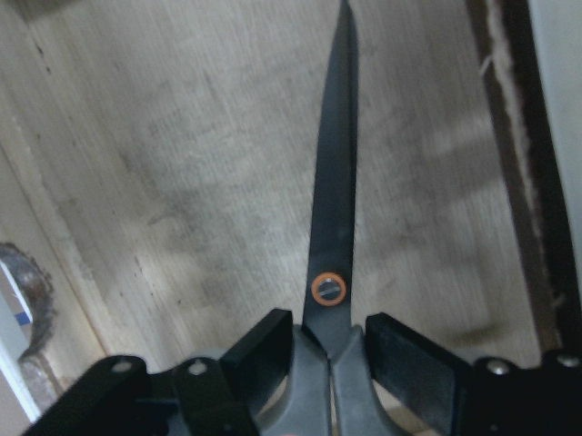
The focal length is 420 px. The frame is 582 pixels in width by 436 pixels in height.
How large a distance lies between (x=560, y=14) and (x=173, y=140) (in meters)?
0.15

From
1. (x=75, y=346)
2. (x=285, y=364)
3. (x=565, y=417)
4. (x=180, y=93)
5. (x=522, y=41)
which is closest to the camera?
(x=565, y=417)

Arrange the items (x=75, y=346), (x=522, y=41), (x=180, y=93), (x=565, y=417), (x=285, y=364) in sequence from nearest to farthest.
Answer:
(x=565, y=417)
(x=522, y=41)
(x=285, y=364)
(x=75, y=346)
(x=180, y=93)

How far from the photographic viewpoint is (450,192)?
0.639 ft

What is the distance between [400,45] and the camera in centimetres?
18.5

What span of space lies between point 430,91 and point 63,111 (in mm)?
166

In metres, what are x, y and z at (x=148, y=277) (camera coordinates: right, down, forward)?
(-0.071, 0.029, 0.204)

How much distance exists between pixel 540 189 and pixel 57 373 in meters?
0.17

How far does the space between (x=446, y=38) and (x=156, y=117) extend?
5.27 inches

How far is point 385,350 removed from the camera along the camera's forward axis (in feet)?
0.42

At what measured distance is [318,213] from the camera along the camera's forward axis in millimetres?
131

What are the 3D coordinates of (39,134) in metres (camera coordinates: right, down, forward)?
(-0.105, -0.034, 0.172)

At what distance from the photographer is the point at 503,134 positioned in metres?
0.12

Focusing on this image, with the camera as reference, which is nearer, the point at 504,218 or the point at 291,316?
the point at 291,316

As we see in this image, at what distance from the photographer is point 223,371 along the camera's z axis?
0.328 ft

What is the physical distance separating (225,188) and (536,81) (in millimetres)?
131

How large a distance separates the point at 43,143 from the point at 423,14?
170 mm

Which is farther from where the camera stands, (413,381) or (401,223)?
(401,223)

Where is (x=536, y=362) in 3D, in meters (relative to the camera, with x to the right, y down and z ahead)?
(0.120, 0.073, 0.209)

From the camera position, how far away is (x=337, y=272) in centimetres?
13.0

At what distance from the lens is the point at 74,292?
16.6 centimetres

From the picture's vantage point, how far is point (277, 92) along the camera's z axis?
0.19 m

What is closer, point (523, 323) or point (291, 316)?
point (291, 316)
